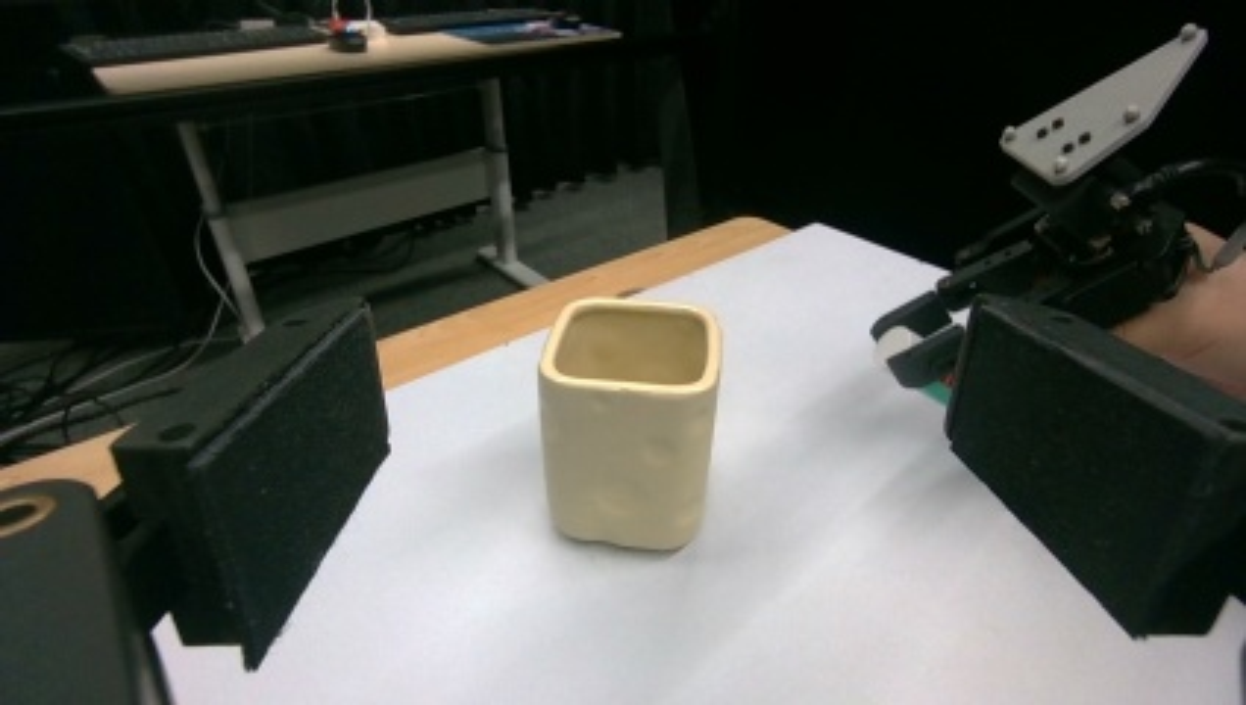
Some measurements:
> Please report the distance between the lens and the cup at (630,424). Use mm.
284 millimetres
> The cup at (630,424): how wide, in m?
0.078 metres
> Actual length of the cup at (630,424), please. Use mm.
125 millimetres
